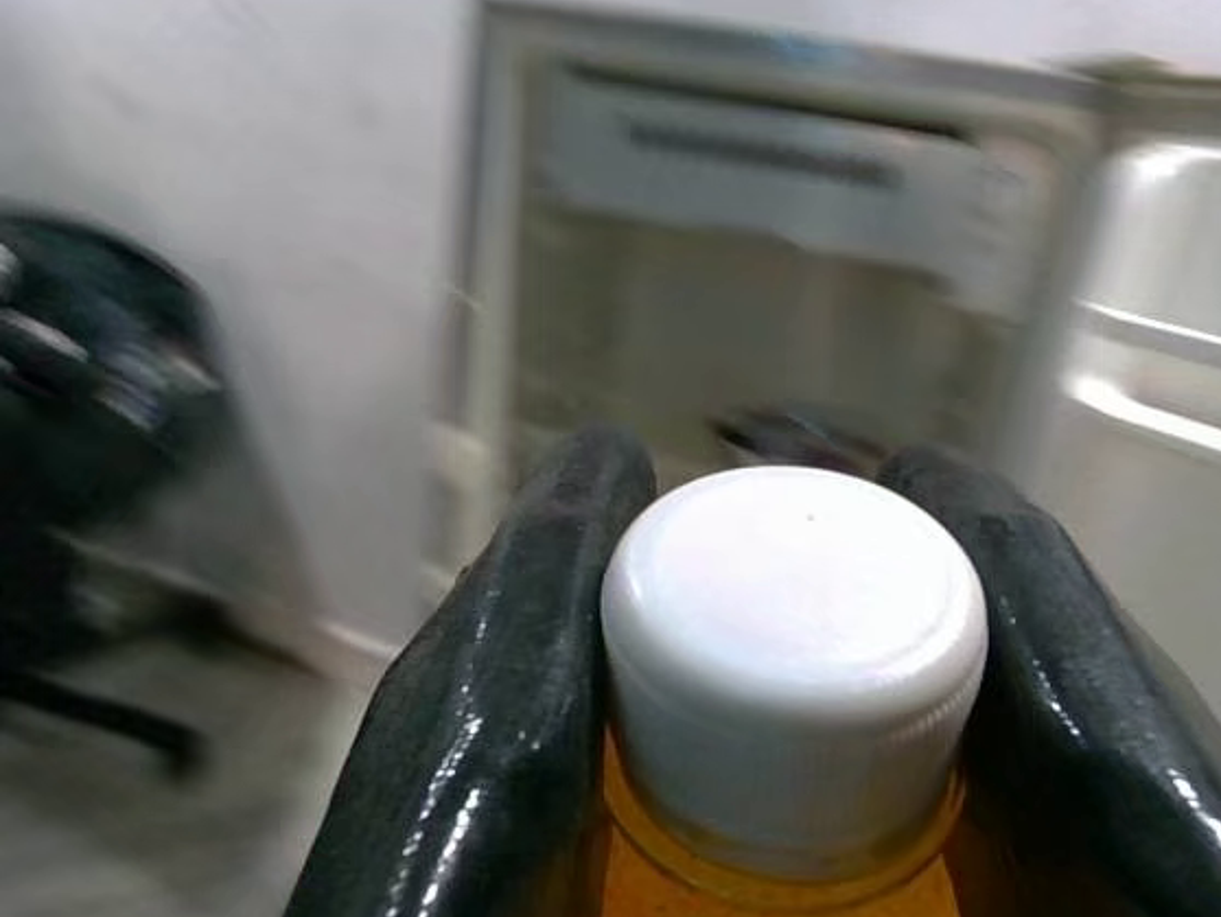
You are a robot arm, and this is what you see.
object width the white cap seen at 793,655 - 25 millimeters.
